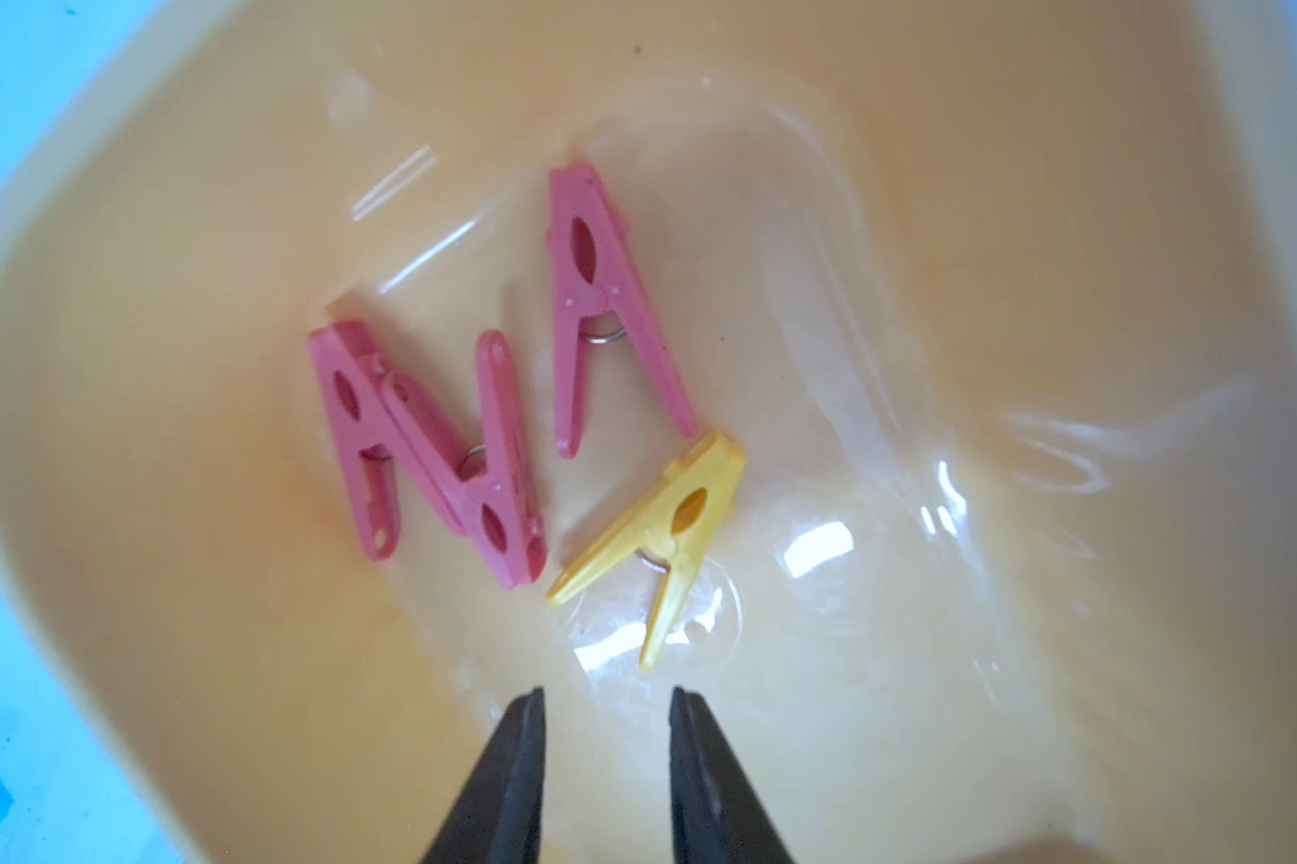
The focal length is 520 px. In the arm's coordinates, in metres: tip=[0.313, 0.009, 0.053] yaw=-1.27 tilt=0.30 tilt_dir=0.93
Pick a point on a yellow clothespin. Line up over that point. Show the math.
Yellow clothespin: pixel (669, 523)
Spot straight below the gripper: (639, 610)
Offset right in the image ≈ 0.007 m
Offset up in the image ≈ 0.024 m
Image right, in the arm's axes = (cos(yaw), sin(yaw)) = (cos(-1.27), sin(-1.27)) = (0.296, -0.955)
Image up, in the arm's axes = (-sin(yaw), cos(yaw)) = (0.955, 0.296)
Move = offset right * image right + offset up * image up = 0.007 * (0.296, -0.955) + 0.024 * (0.955, 0.296) = (0.025, 0.000) m
New position = tip + move = (0.313, 0.009) + (0.025, 0.000) = (0.338, 0.009) m
Length of the move = sqrt(0.025^2 + 0.000^2) = 0.025 m
Lined up before moving (within 0.02 m)? 0.025 >= 0.02, so no
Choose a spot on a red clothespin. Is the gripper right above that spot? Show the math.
Red clothespin: pixel (597, 284)
Spot straight below the gripper: (639, 610)
Offset right in the image ≈ -0.009 m
Offset up in the image ≈ 0.074 m
Image right, in the arm's axes = (cos(yaw), sin(yaw)) = (cos(-1.27), sin(-1.27)) = (0.296, -0.955)
Image up, in the arm's axes = (-sin(yaw), cos(yaw)) = (0.955, 0.296)
Move = offset right * image right + offset up * image up = -0.009 * (0.296, -0.955) + 0.074 * (0.955, 0.296) = (0.068, 0.030) m
New position = tip + move = (0.313, 0.009) + (0.068, 0.030) = (0.381, 0.039) m
Length of the move = sqrt(0.068^2 + 0.030^2) = 0.074 m
Lined up (within 0.02 m)? 0.074 >= 0.02, so no
